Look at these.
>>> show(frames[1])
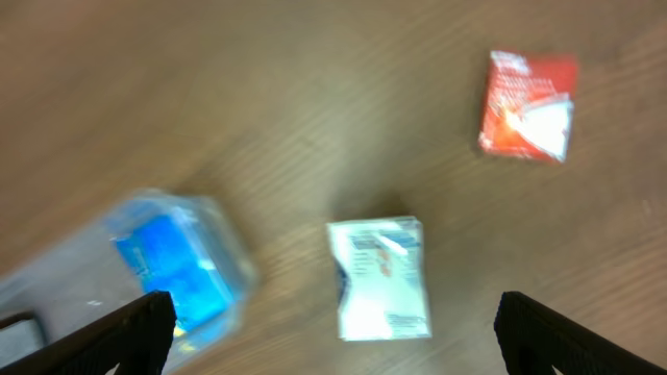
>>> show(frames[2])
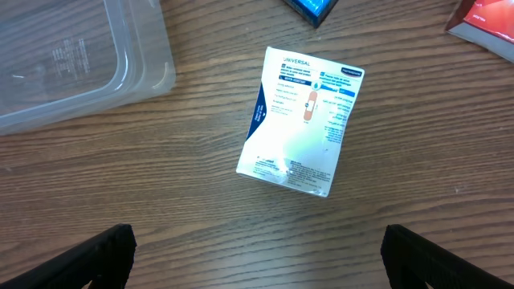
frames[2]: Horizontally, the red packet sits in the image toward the right.
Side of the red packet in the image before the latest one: right.
